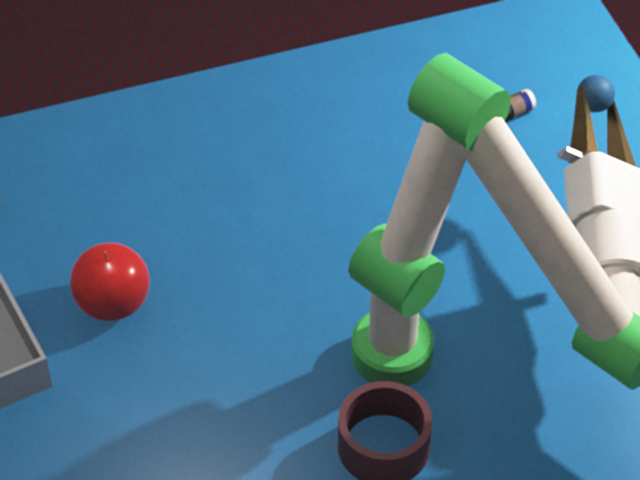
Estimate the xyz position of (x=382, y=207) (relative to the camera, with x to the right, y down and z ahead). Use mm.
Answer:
(70, -36, 1853)

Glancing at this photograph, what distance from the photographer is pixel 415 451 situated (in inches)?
62.60

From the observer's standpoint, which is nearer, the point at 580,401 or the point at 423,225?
the point at 423,225

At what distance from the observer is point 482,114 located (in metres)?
1.482

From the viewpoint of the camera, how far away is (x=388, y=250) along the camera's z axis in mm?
1581

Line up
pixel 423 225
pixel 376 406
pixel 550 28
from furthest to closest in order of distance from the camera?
pixel 550 28 → pixel 376 406 → pixel 423 225

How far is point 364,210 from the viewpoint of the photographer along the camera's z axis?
72.85 inches

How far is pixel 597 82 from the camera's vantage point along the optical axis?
5.668 ft

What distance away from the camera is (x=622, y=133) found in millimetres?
1725

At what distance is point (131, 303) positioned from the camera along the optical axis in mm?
1712

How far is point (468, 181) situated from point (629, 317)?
0.356 meters

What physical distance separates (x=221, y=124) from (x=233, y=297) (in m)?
0.257

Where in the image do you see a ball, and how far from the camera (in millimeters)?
[598,92], 1725 millimeters

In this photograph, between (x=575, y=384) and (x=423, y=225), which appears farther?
(x=575, y=384)

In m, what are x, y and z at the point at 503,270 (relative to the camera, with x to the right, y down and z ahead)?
(0.198, 0.033, 1.795)

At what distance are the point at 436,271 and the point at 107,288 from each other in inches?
13.52

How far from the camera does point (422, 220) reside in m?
1.553

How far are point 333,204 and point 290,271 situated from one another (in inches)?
4.21
